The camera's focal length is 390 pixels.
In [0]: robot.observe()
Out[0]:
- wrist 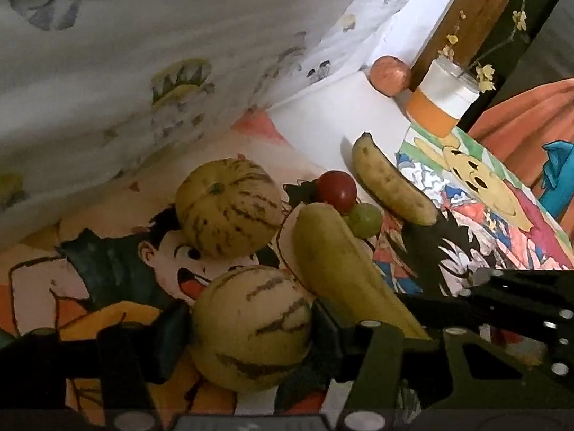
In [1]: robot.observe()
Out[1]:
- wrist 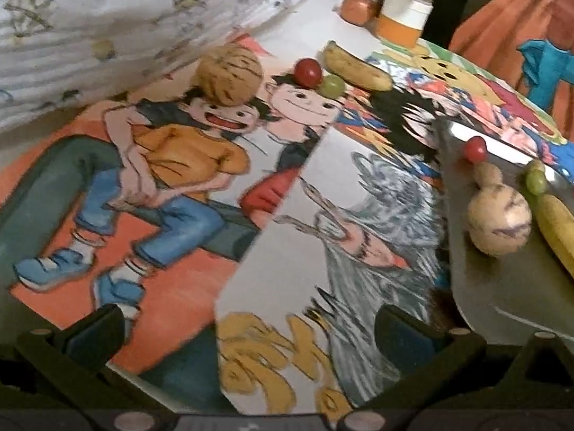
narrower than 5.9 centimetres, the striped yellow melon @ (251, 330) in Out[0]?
yes
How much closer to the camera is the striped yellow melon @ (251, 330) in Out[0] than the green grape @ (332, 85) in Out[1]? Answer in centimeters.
24.0 centimetres
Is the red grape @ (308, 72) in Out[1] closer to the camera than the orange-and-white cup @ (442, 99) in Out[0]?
yes
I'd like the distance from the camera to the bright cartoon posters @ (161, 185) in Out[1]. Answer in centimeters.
roughly 23.5 centimetres
